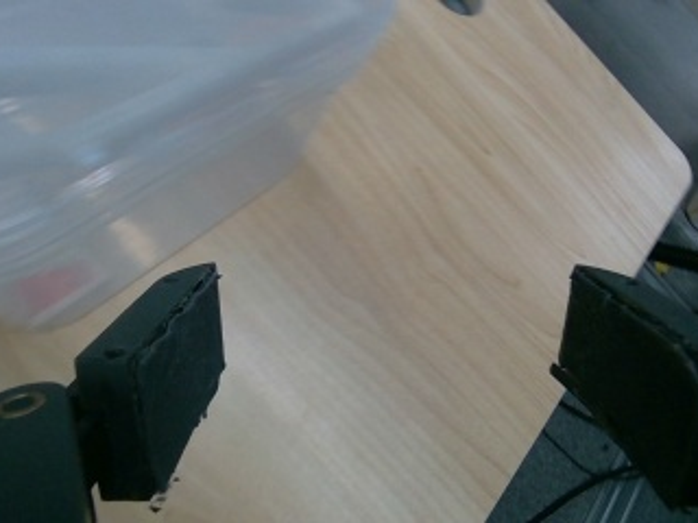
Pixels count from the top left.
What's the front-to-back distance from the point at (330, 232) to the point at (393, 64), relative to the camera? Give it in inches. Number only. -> 2.2
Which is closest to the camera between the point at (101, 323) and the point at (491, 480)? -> point at (101, 323)
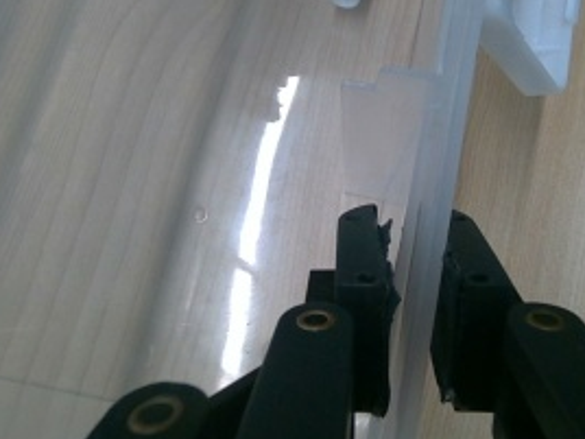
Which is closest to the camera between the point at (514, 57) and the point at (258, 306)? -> point at (514, 57)
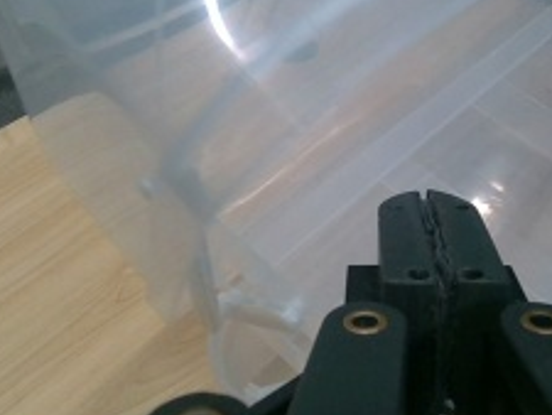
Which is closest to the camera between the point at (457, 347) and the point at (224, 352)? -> point at (457, 347)
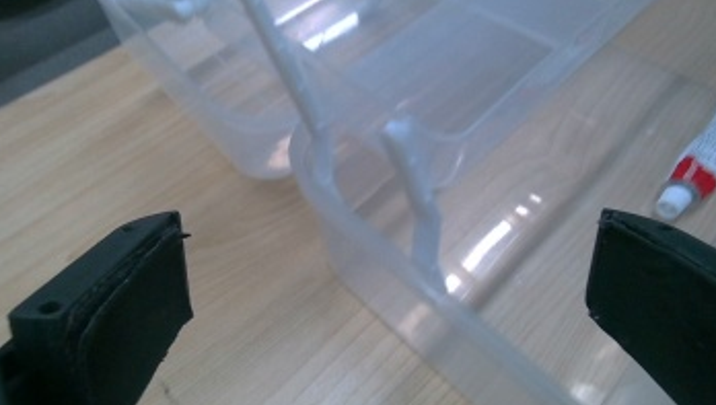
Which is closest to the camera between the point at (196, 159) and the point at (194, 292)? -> point at (194, 292)
